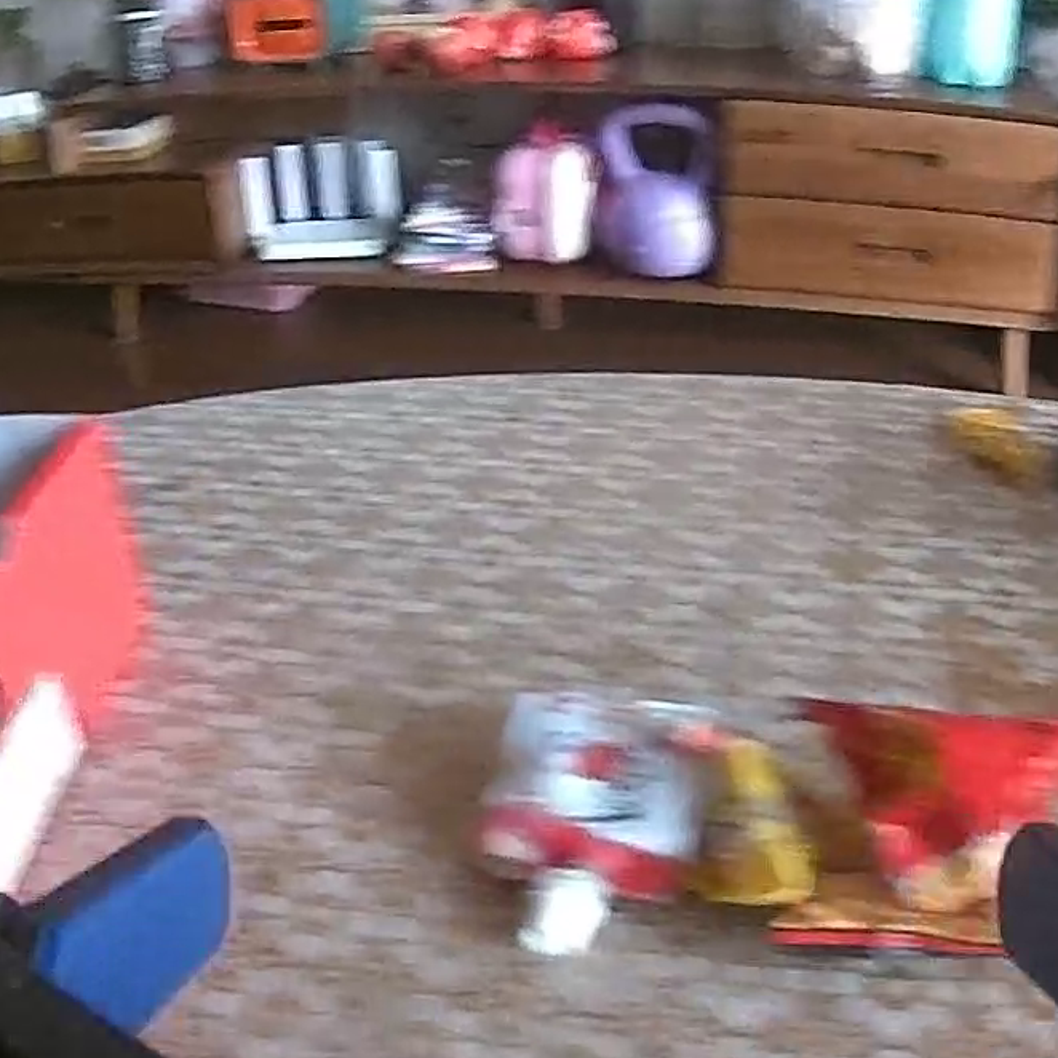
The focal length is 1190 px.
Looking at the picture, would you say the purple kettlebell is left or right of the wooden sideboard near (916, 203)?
left
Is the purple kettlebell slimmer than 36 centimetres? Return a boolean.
true
